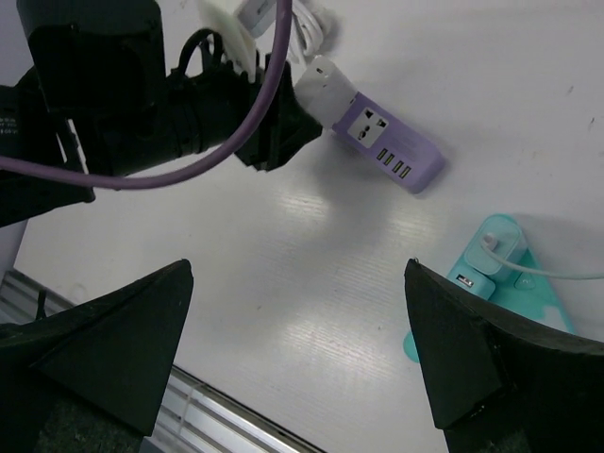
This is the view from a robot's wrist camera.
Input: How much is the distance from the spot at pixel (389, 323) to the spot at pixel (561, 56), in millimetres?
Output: 301
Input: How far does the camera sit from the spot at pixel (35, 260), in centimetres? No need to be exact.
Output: 67
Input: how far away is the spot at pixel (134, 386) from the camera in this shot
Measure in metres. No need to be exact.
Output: 0.10
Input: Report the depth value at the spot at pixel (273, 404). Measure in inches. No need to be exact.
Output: 16
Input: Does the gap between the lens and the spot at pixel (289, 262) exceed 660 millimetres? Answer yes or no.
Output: No
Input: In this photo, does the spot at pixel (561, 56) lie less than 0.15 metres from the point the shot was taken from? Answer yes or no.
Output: No
